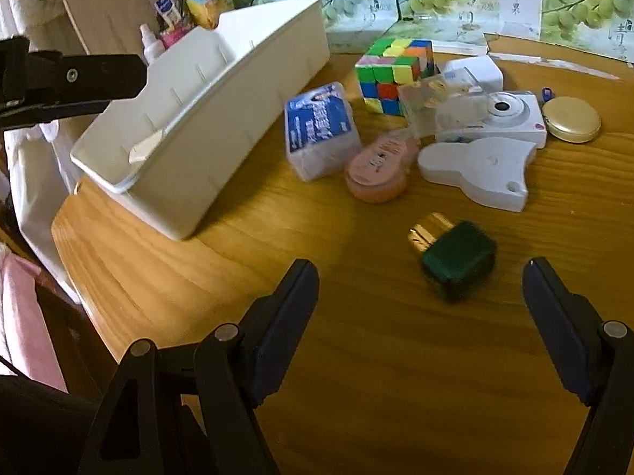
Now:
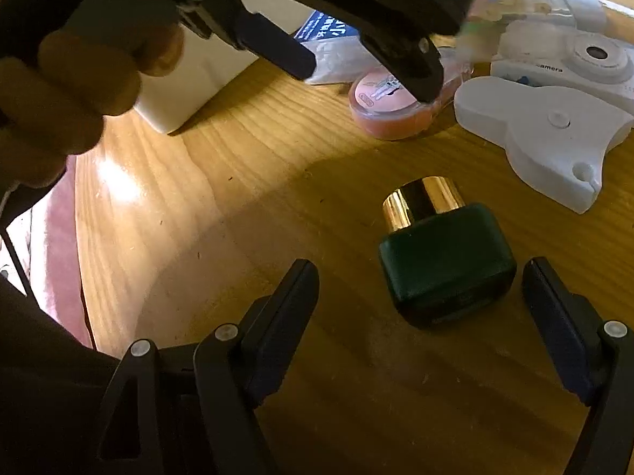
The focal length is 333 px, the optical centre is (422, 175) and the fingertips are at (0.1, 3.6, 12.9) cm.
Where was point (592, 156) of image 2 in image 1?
[516, 176]
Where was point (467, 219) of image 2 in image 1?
[466, 228]
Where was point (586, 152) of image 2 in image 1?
[512, 174]
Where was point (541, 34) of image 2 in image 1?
[464, 105]
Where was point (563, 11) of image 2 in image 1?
[475, 88]
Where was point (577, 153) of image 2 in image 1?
[506, 176]
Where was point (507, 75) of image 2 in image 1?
[448, 139]
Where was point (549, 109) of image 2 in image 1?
[483, 155]
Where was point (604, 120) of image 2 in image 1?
[517, 151]
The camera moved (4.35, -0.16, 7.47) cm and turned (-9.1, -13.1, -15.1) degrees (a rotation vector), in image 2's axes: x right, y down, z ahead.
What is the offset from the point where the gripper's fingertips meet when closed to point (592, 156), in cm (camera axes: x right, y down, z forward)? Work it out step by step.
Match in image 1: (516, 176)
Lens distortion: too large to triangulate
Depth ≈ 12.5 cm
Right of the camera ≈ 7.0 cm
Down from the camera ≈ -0.8 cm
Offset = (right, down, depth) - fingertips = (7.0, -0.8, 12.5) - (0.1, 3.6, 12.9) = (6.9, -4.4, -0.4) cm
Between the fingers? no
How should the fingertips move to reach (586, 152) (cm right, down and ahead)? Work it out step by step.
Match in image 1: (512, 174)
Lens distortion: too large to triangulate
Depth ≈ 12.6 cm
Right of the camera ≈ 6.8 cm
Down from the camera ≈ -1.0 cm
Offset = (right, down, depth) - fingertips = (6.8, -1.0, 12.6) - (0.1, 3.6, 12.9) = (6.7, -4.6, -0.3) cm
Between the fingers? no
